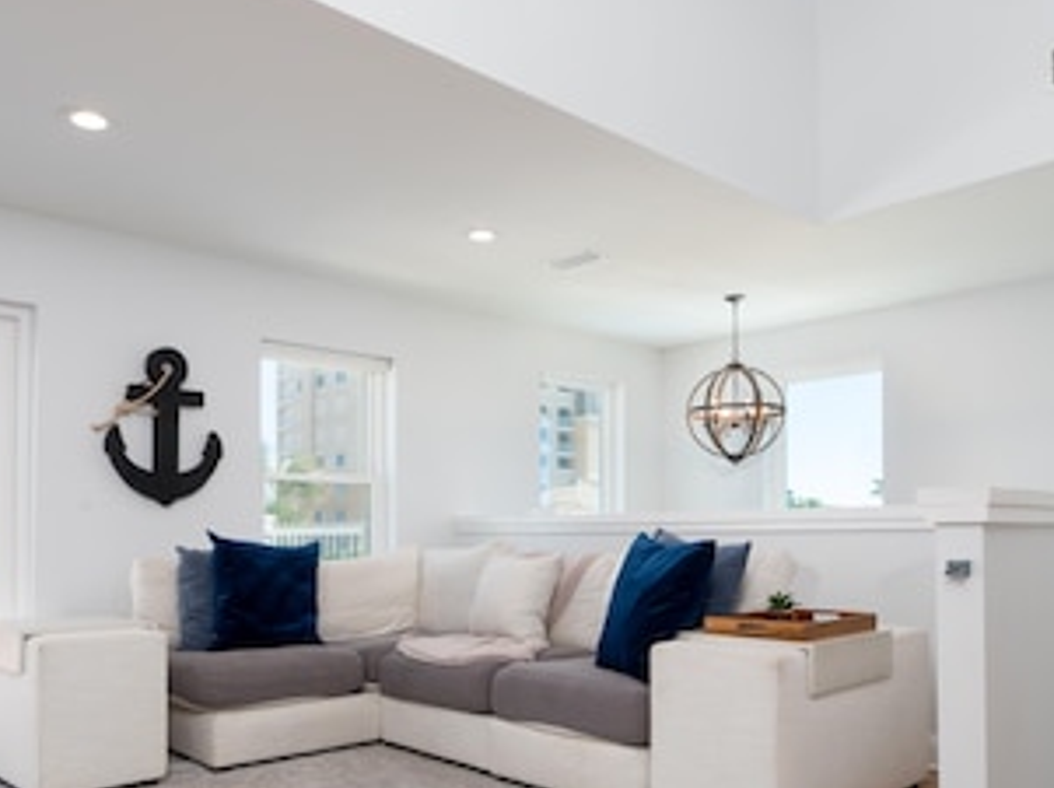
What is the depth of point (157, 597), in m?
4.29
